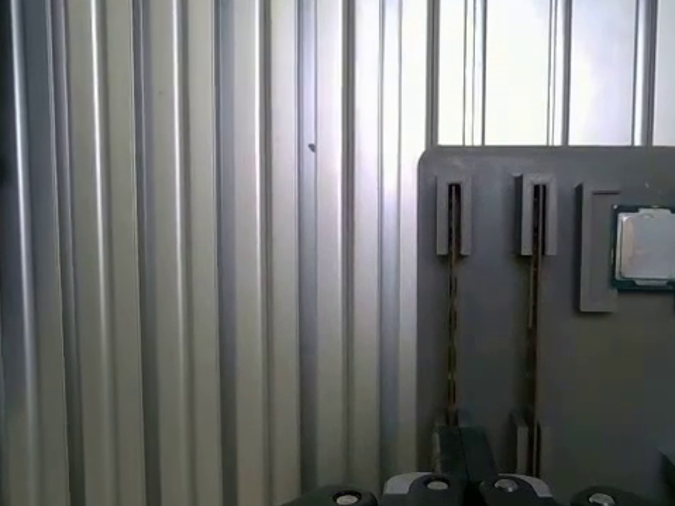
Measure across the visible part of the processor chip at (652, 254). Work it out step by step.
Actual size ~ 3.7 cm
Endpoints: (652, 289), (654, 205)
Size in the image = sqrt((654 - 652)**2 + (289 - 205)**2) = 84 px
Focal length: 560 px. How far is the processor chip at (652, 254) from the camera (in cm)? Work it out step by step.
Depth = focal length * actual size / size in the image = 560 * 3.7 / 84 = 24.7 cm
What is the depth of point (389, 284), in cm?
26.8
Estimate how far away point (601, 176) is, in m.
0.251
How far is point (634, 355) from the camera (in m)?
0.258
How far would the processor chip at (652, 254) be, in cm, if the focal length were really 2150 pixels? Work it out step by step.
Depth = focal length * actual size / size in the image = 2150 * 3.7 / 84 = 94.7 cm
